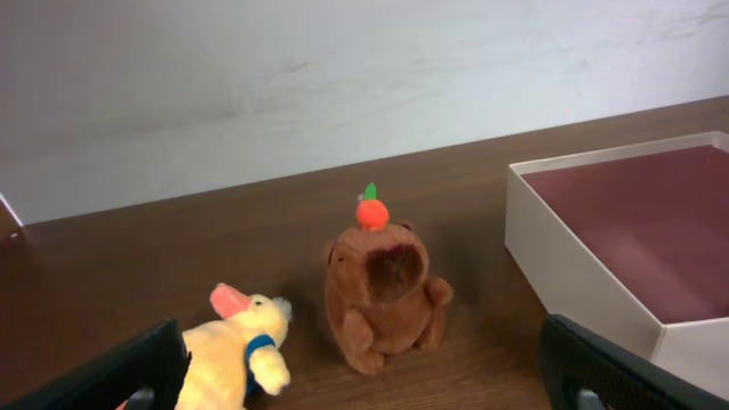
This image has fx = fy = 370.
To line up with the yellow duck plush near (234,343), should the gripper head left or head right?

Left

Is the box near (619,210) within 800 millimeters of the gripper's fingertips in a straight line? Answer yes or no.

Yes

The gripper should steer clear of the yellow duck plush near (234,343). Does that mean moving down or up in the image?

Up

